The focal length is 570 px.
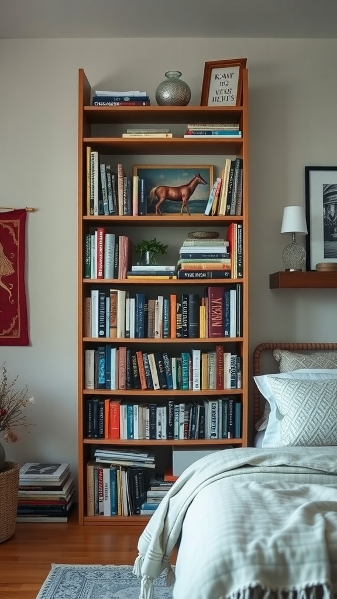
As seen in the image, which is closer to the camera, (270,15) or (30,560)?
(30,560)

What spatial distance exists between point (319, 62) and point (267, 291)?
4.61 ft

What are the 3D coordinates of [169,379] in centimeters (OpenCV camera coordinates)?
(0, 44, 315)

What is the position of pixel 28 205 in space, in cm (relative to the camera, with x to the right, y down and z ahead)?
(-83, -56, 341)

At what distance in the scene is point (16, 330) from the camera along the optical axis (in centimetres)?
340

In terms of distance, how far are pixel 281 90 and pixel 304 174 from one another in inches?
20.7

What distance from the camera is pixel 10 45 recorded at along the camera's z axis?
134 inches

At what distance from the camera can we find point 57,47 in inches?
134

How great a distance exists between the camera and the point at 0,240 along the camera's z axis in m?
3.41

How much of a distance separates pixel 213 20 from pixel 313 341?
1.92m

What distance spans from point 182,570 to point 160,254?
201cm

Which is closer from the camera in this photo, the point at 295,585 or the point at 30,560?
the point at 295,585

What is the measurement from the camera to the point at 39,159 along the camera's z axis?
340 centimetres

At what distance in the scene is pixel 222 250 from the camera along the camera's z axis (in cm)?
313

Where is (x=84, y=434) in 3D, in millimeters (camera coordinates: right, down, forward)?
(-464, 748, 3158)

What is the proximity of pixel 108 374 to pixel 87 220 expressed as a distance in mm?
866

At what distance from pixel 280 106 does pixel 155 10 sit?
0.91 metres

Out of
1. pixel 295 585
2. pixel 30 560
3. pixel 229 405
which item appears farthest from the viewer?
pixel 229 405

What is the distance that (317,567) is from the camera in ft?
4.86

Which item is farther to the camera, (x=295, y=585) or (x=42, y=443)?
(x=42, y=443)

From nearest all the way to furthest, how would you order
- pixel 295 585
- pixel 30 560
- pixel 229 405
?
pixel 295 585 < pixel 30 560 < pixel 229 405

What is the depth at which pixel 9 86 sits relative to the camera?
340 cm

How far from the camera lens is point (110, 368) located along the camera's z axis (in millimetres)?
3152
